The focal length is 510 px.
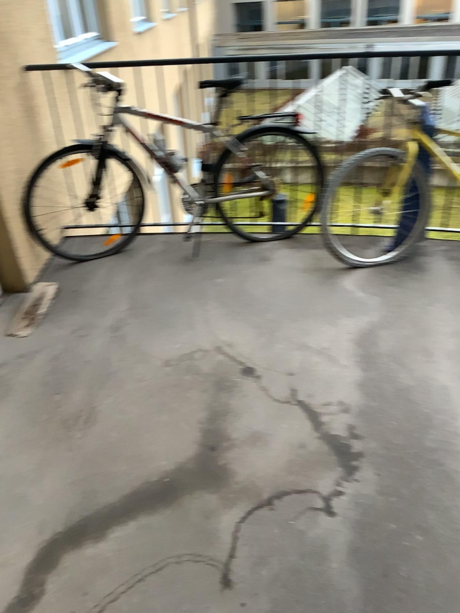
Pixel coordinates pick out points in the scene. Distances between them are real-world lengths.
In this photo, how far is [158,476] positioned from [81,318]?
1.09 metres

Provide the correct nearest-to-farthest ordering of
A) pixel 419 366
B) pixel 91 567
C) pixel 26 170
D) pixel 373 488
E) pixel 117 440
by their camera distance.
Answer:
1. pixel 91 567
2. pixel 373 488
3. pixel 117 440
4. pixel 419 366
5. pixel 26 170

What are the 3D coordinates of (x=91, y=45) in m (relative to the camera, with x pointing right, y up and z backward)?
(-0.90, 1.67, -3.33)

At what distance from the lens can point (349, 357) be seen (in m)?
2.14

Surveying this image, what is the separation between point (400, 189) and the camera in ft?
8.93

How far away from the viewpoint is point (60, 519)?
61.1 inches

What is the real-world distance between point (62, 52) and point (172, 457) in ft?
8.92

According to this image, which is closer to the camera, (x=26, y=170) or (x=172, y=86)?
(x=26, y=170)

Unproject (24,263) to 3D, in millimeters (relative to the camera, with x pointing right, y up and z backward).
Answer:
(-1102, 196, -2732)

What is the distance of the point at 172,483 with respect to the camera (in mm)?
1642

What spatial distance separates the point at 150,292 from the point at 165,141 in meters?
0.89

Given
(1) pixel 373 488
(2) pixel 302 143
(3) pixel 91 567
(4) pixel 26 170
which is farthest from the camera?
(2) pixel 302 143

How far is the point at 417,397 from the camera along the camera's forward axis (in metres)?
1.90

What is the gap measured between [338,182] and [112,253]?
1404 mm

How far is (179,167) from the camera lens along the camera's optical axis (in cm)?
290

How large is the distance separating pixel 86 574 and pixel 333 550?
2.25ft

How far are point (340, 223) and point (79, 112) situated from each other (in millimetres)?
1898

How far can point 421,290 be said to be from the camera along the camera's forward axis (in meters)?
2.56

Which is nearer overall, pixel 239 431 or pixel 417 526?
pixel 417 526

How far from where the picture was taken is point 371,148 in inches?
104

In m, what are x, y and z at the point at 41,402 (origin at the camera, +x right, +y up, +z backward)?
(-0.75, -0.41, -2.02)

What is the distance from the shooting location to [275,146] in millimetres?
2934
